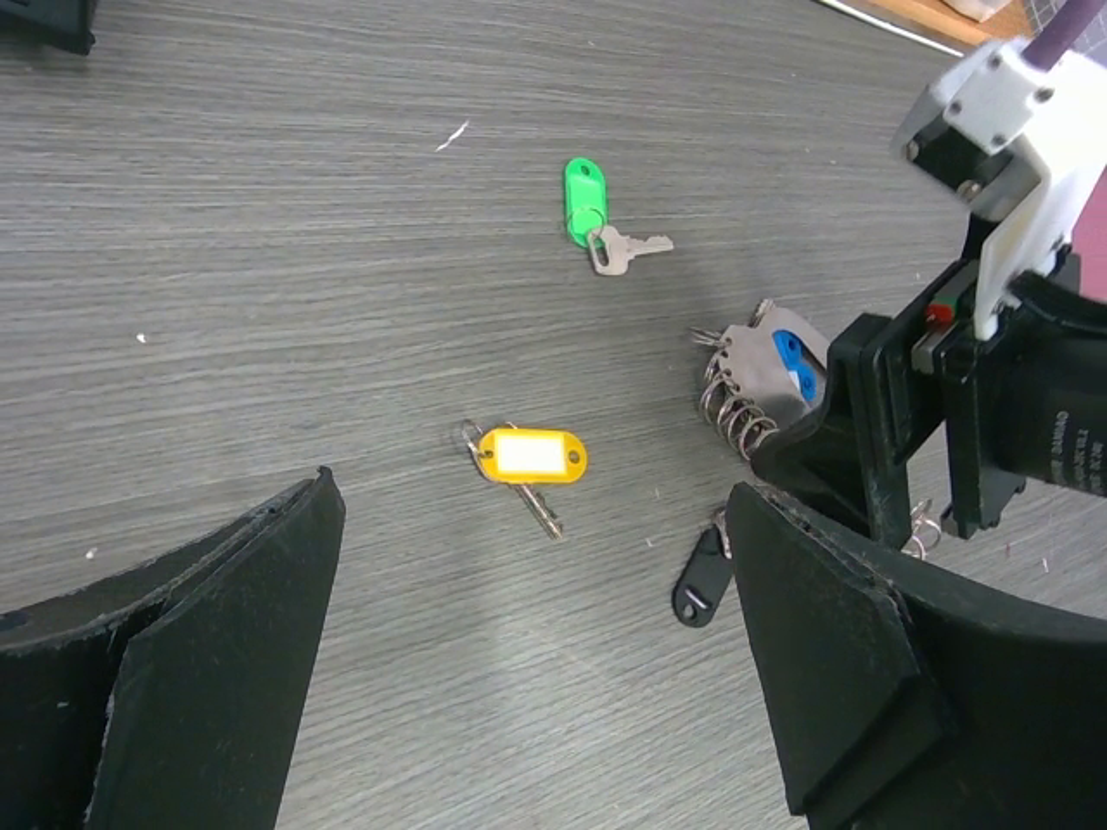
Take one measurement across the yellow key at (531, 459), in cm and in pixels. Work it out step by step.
Real span ≈ 2.2 cm
Endpoints: (531, 429), (531, 483)
Span in the image = 483 - 429 = 54 px
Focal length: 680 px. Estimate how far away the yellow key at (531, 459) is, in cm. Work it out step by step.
Distance = focal length × real span / span in the image = 680 × 2.2 / 54 = 27.7 cm
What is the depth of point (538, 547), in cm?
27.0
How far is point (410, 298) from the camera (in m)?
0.276
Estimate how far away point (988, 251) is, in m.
0.193
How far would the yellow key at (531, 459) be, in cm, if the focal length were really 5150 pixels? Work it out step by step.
Distance = focal length × real span / span in the image = 5150 × 2.2 / 54 = 209.8 cm
